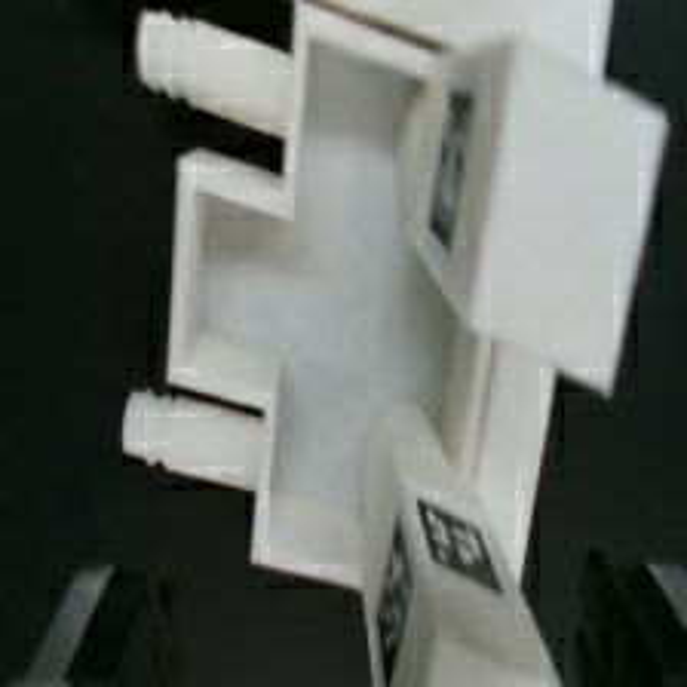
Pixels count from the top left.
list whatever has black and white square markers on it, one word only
blocks

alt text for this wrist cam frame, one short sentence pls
White plastic parts lie on a dark surface, seen from above between gripper fingers.

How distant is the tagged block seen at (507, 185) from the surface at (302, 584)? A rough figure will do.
approximately 14cm

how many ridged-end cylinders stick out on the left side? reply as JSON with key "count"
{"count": 2}

